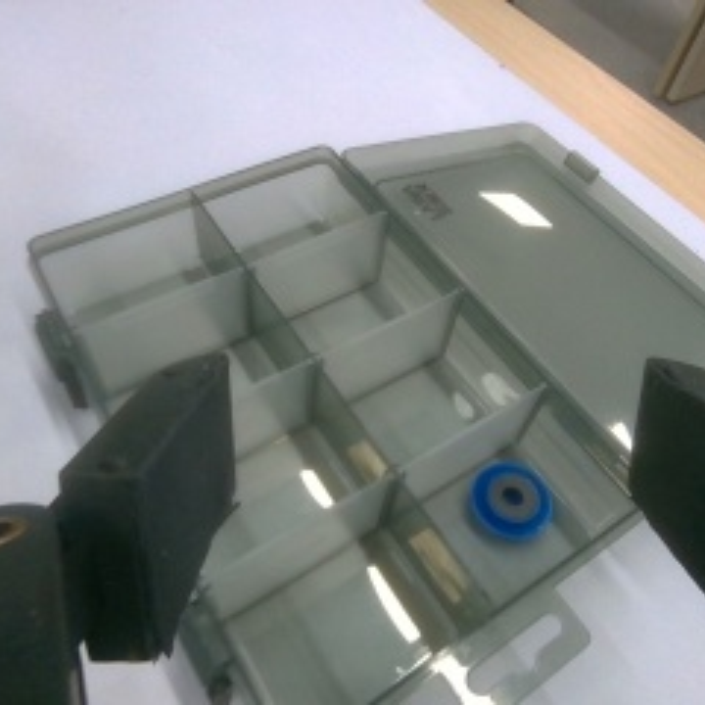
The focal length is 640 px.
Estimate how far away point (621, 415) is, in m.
0.26
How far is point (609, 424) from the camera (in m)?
0.26
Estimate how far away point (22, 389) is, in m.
0.24
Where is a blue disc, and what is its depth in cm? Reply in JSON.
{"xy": [512, 503], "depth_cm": 22.9}
